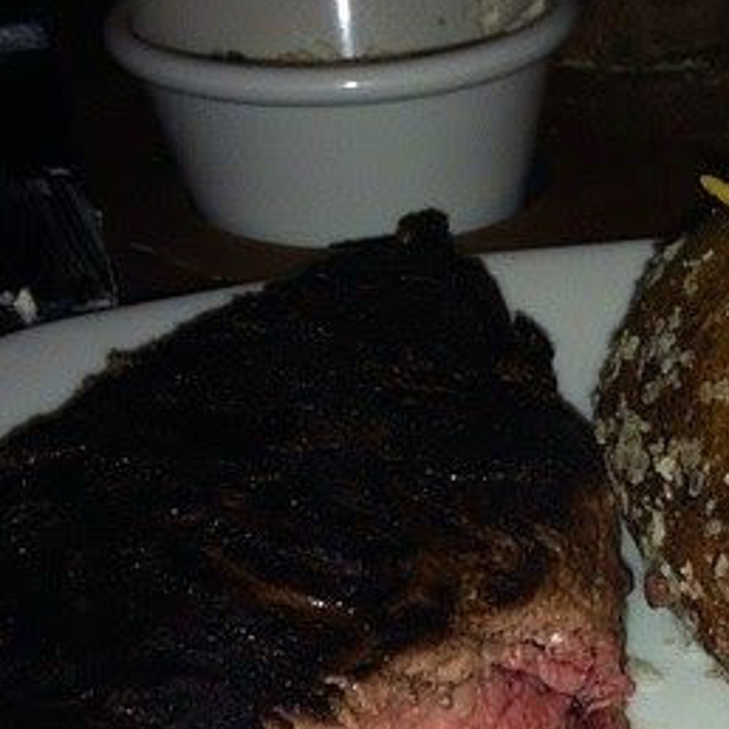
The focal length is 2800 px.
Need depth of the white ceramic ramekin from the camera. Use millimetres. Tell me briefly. The z-distance from the camera to the white ceramic ramekin is 440 millimetres.
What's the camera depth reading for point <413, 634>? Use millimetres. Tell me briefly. Looking through the camera, point <413, 634> is about 301 millimetres away.
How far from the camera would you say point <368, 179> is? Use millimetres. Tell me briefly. The estimated depth of point <368, 179> from the camera is 462 millimetres.
